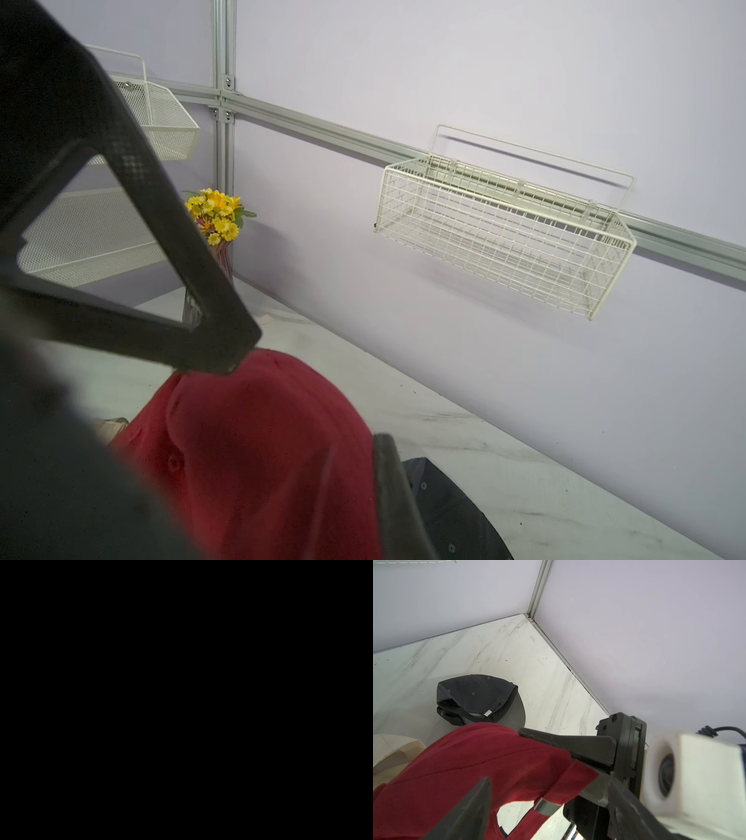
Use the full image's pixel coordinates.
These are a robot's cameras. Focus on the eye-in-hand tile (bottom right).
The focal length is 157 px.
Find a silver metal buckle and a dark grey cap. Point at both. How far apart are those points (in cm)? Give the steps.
Silver metal buckle: pixel (546, 806), depth ≈ 12.2 cm
Dark grey cap: pixel (476, 697), depth ≈ 48.0 cm
Difference across the image ≈ 23.7 cm
Depth difference = 48.0 - 12.2 = 35.8 cm
Distance = √(difference across the image² + depth difference²) = √(23.7² + 35.8²) = 42.9 cm
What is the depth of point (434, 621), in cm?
51.5
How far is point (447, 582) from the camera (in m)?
0.45
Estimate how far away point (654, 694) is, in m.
0.61
